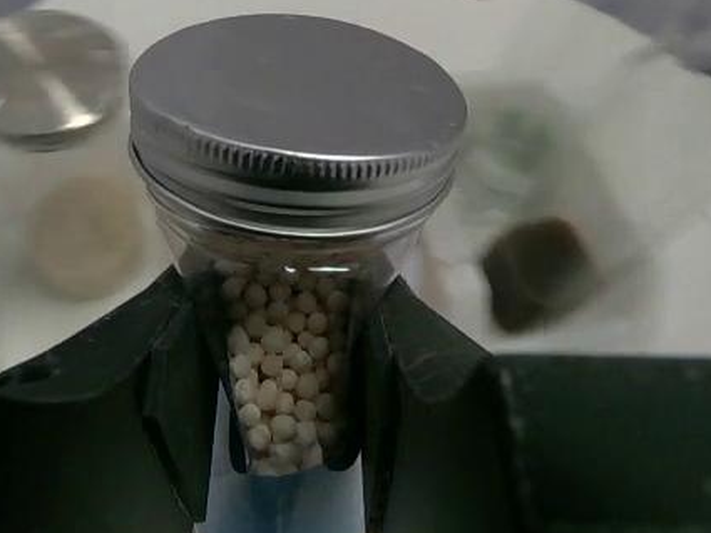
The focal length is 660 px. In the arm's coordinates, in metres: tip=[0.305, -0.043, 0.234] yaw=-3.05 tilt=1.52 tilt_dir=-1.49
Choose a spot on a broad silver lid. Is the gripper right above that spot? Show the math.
Broad silver lid: pixel (283, 126)
Going straight down, the gripper lands at: (293, 257)
Error right in the picture ~ -0.010 m
Error up in the picture ~ -0.011 m (as if seen from straight overhead; perspective puts the point's pixel above the landing spot)
Picture right, in the arm's axes = (cos(yaw), sin(yaw)) = (cos(-3.05), sin(-3.05)) = (-0.996, -0.091)
Picture up, in the arm's axes = (-sin(yaw), cos(yaw)) = (0.091, -0.996)
Move = error right * picture right + error up * picture up = -0.010 * (-0.996, -0.091) + (-0.011) * (0.091, -0.996) = (0.009, 0.012) m
New position = tip + move = (0.305, -0.043) + (0.009, 0.012) = (0.314, -0.031) m
Length of the move = sqrt(0.009**2 + 0.012**2) = 0.015 m
Lined up (within 0.02 m)? 0.015 < 0.02, so yes
